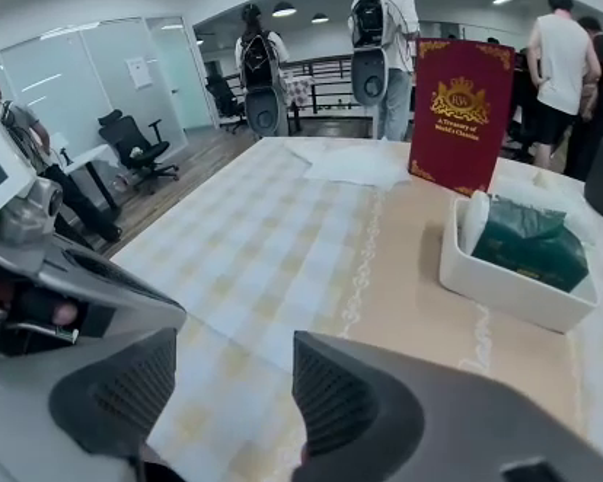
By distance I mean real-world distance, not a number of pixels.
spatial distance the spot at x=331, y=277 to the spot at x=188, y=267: 20.9 cm
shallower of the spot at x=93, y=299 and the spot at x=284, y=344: the spot at x=93, y=299
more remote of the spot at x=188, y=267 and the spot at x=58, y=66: the spot at x=58, y=66
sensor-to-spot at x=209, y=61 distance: 324.5 cm
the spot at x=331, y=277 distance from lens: 29.3 cm
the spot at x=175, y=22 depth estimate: 242.0 cm
